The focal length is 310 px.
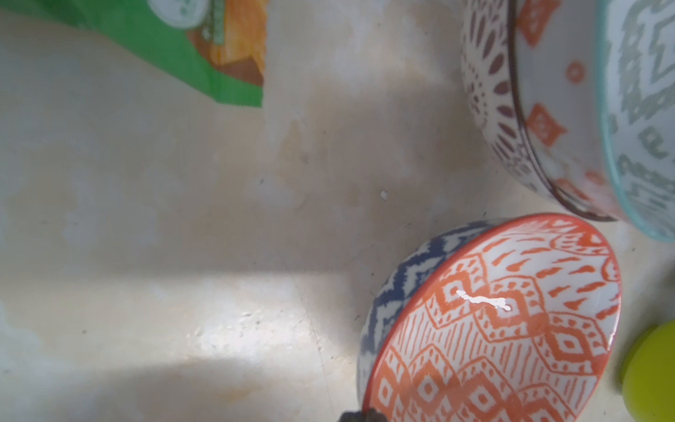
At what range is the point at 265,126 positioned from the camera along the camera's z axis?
11.5 centimetres

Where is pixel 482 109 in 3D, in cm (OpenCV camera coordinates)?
(4.5, -2.9, 9.7)

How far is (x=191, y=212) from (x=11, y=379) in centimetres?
8.1

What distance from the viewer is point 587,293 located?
11.7 centimetres

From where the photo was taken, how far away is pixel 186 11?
7.8 cm

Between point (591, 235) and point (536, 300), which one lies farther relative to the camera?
point (536, 300)

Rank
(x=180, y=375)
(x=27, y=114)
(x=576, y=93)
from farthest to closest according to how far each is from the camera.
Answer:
(x=180, y=375), (x=27, y=114), (x=576, y=93)

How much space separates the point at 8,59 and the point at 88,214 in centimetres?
4.2

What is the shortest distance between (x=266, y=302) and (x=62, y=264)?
0.225 feet

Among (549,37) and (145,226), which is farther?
(145,226)

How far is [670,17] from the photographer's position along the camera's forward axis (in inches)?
4.46

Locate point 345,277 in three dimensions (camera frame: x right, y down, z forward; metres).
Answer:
(0.004, 0.029, 0.137)

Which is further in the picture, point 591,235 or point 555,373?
point 555,373

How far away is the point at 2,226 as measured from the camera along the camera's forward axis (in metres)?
0.098

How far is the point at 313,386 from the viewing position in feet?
0.473

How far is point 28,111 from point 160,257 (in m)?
0.052

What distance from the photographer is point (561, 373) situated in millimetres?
125

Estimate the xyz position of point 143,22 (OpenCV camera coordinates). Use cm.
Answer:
(-4.6, -4.1, 8.0)

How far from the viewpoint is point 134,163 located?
4.14 inches

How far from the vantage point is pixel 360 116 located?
0.410ft

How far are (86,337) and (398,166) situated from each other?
0.439ft

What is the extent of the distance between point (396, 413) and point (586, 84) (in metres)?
0.118

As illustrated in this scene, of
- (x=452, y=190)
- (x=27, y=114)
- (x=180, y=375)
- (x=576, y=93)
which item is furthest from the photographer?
(x=452, y=190)
